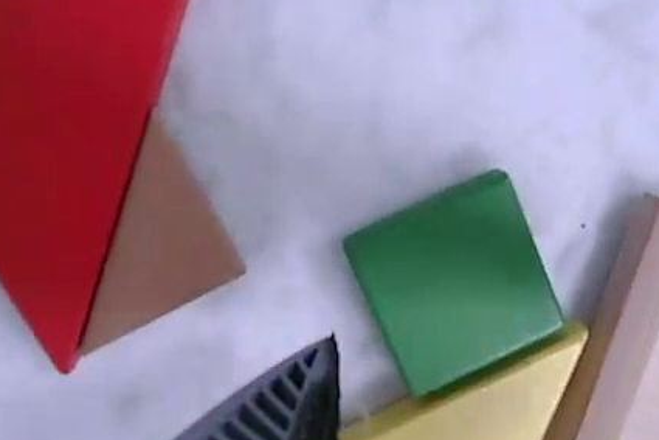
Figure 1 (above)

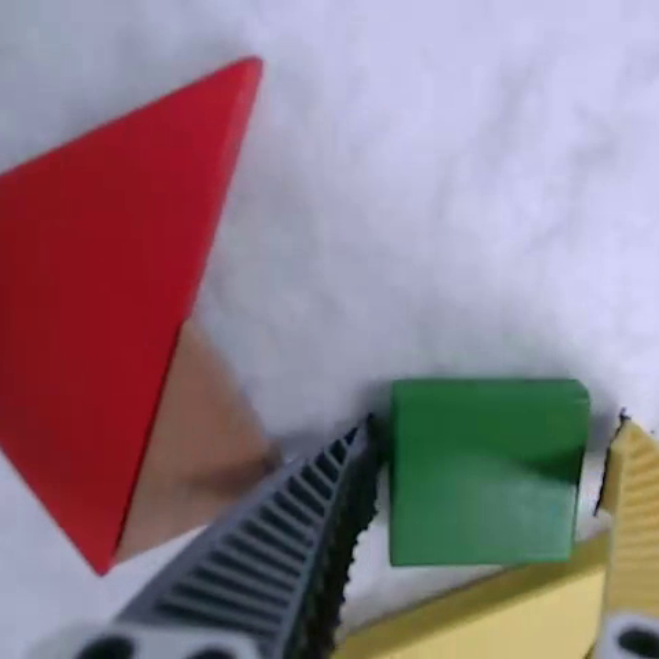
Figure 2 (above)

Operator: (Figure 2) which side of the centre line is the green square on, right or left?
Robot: Right
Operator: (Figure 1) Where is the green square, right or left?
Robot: Right
